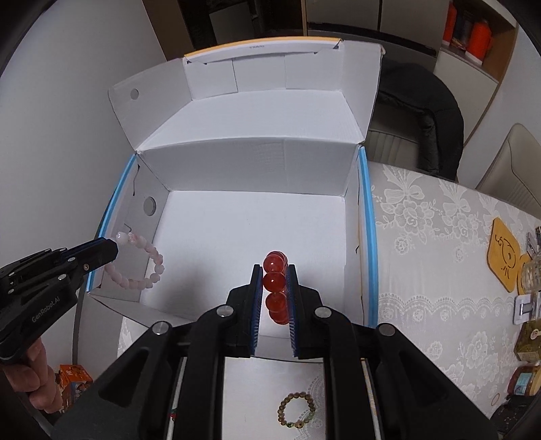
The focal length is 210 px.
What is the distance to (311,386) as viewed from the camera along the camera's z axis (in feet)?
0.706

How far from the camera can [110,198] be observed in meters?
0.227

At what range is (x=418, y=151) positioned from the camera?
38.2cm

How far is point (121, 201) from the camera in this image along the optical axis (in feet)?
0.800

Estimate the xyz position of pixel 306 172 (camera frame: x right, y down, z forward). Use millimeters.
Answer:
(42, -67, 283)

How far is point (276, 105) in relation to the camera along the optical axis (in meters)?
0.304

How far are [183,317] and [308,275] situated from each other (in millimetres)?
200

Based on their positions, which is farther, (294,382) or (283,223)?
(283,223)

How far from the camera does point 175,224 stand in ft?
1.102

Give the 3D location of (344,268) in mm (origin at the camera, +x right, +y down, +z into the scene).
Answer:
(97, 68, 276)

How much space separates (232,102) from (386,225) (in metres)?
0.350

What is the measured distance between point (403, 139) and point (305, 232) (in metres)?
0.340

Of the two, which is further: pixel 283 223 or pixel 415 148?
pixel 415 148

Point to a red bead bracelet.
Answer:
(274, 281)

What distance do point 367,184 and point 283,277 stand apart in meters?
0.139

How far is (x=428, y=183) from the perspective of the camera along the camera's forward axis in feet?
1.058

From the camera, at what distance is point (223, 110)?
31.4 centimetres

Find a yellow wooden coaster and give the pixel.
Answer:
[506,257]

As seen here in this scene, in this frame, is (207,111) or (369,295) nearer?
(369,295)
